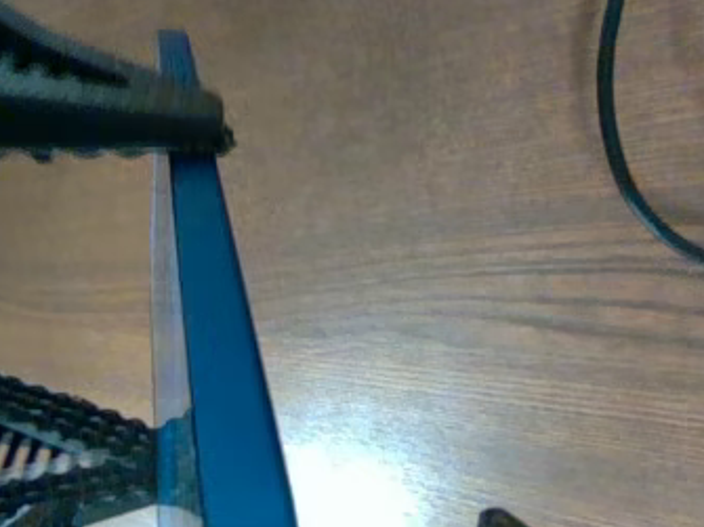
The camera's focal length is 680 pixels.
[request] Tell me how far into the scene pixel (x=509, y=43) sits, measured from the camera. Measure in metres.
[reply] About 0.249m from the camera.
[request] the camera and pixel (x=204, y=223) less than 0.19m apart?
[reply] Yes
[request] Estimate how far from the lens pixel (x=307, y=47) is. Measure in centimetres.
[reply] Approximately 30.5cm.
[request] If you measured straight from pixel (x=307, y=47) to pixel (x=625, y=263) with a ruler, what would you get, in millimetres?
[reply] It's about 162mm.
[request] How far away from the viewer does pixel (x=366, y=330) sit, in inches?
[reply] Roughly 11.9in from the viewpoint.
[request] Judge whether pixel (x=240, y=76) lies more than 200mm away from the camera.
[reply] Yes
